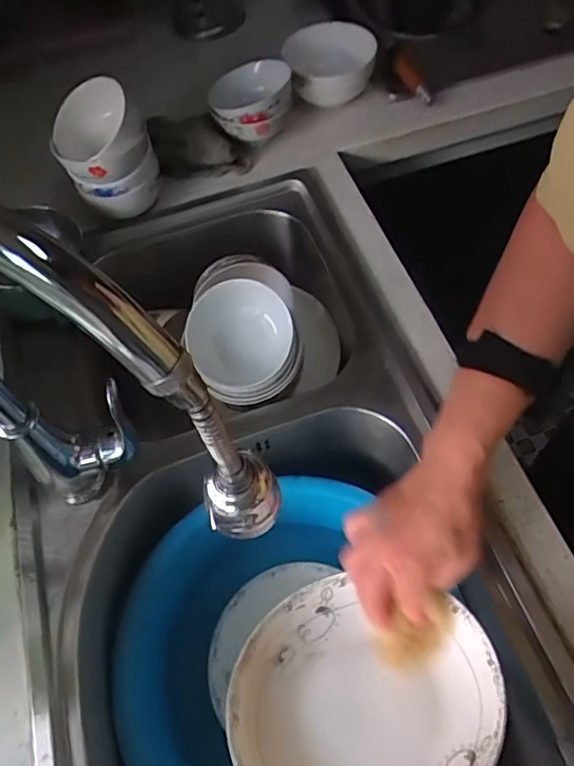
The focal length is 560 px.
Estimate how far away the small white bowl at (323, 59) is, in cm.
81.8
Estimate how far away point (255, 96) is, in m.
0.736
